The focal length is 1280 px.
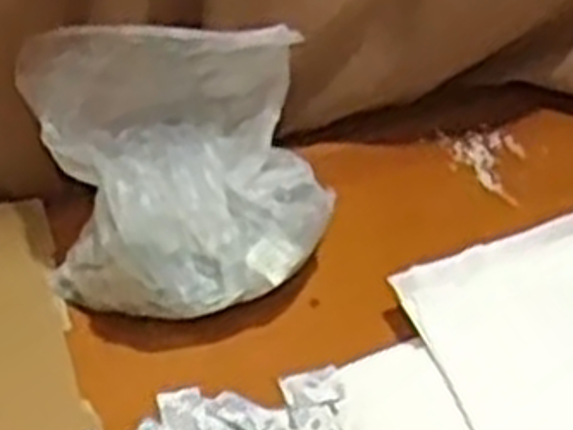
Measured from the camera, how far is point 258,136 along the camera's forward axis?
0.940 meters

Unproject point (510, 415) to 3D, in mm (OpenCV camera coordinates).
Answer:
(149, 134, 870)

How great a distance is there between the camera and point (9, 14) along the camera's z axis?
0.873 meters

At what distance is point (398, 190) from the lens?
3.359 feet

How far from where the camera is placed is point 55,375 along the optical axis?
0.877 m

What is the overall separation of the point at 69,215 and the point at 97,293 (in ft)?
0.365

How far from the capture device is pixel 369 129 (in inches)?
42.08

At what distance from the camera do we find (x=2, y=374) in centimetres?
85.8

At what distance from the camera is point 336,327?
0.931 metres

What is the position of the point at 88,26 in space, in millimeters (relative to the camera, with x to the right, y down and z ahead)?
(-133, -126, 860)

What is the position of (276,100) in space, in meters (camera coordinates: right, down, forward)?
(-0.008, -0.085, 0.968)

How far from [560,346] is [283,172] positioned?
23.0cm

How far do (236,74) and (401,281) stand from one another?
0.192 meters

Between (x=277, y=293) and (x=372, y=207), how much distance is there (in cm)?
11.5

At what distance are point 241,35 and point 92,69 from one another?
0.114 meters

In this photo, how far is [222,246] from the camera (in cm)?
90.2

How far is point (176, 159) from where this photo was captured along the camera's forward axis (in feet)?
2.981
